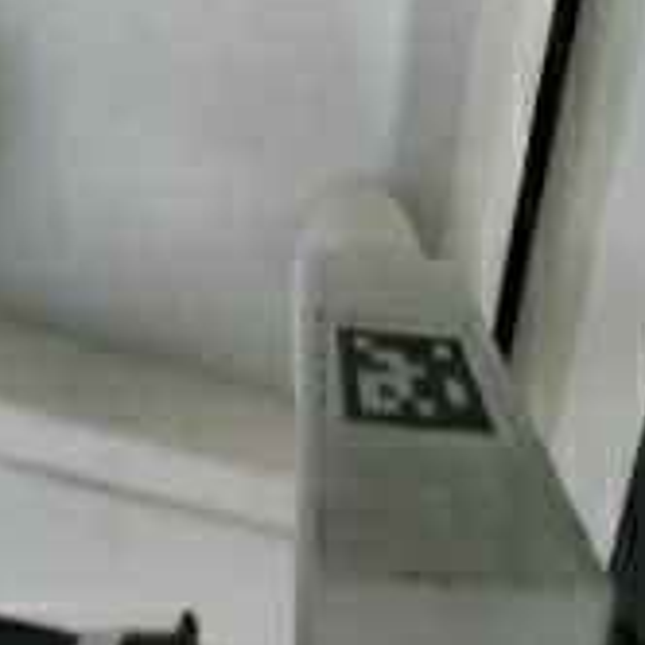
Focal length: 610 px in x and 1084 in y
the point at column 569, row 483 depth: 13.7 centimetres
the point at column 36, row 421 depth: 12.7 centimetres
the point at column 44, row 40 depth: 13.6 centimetres
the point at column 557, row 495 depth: 6.9 centimetres
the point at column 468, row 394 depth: 8.3 centimetres
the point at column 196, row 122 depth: 14.1 centimetres
